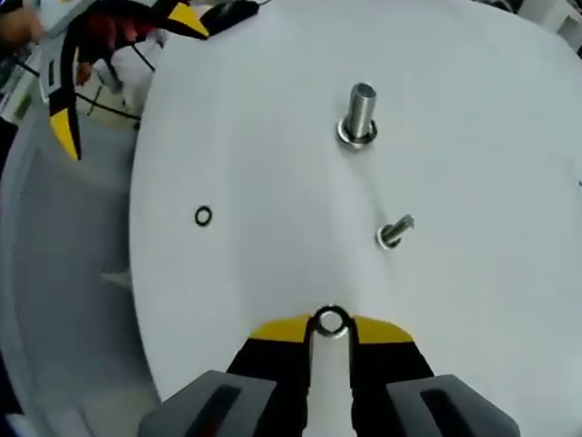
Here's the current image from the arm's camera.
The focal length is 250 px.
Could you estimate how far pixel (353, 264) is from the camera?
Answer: Approx. 19.4 centimetres.
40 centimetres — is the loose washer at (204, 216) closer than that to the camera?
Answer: Yes.
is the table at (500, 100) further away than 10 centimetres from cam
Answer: Yes.
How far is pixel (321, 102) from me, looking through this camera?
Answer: Approx. 23.9 centimetres.
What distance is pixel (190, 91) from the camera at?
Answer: Approx. 27.3 centimetres.
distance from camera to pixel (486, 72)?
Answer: Approx. 22.9 centimetres.
